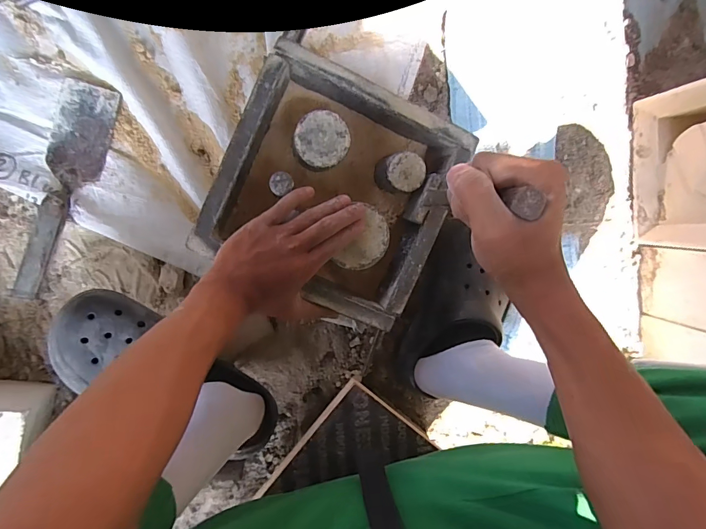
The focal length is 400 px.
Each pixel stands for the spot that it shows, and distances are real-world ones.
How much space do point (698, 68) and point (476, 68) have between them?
317 millimetres

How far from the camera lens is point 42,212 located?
464 mm

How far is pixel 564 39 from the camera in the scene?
54.1 cm

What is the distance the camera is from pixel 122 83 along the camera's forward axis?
0.475 m

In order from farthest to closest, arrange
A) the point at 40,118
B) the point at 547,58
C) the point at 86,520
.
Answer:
the point at 547,58
the point at 40,118
the point at 86,520

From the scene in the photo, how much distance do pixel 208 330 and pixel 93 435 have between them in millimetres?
117

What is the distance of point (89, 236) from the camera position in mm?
495

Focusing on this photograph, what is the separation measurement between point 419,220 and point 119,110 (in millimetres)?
384

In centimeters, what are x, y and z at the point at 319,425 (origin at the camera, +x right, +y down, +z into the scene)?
(-3.8, 18.2, 45.4)

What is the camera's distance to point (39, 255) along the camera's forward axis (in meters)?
0.465

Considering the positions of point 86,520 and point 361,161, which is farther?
point 361,161

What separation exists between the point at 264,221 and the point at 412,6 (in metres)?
0.361

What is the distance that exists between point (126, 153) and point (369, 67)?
32.5 cm

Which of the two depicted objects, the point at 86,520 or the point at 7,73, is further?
the point at 7,73

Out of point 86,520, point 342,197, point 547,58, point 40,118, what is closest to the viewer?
point 86,520

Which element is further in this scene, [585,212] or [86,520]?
[585,212]

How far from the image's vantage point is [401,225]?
0.503 meters

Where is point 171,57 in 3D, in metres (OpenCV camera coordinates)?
(-0.223, -0.255, 0.494)

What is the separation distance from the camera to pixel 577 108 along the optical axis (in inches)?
22.06

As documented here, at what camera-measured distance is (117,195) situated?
1.614 ft

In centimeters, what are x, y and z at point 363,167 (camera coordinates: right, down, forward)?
(1.2, -11.6, 48.3)

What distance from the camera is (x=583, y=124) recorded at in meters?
0.564
